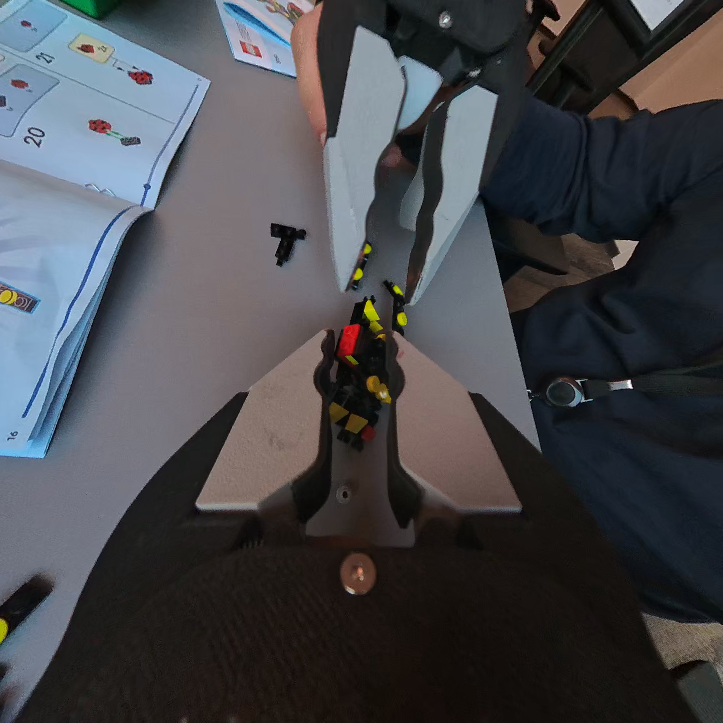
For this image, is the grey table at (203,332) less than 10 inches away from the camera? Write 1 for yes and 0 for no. 1
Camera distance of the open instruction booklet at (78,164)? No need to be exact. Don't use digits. Six inches.
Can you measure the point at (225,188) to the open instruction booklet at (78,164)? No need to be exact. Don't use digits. Three inches.
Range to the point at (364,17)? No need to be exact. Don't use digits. Five inches.
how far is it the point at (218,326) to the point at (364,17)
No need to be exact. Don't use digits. Six inches.
